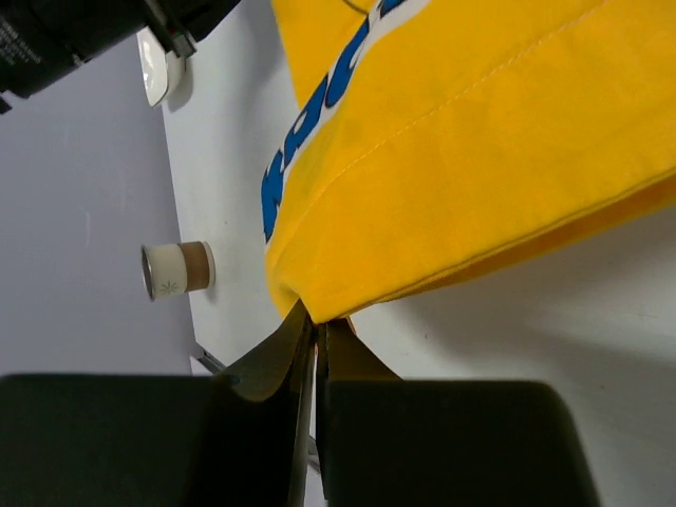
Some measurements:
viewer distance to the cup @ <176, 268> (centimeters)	54.5
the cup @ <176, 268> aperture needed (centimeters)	8.8
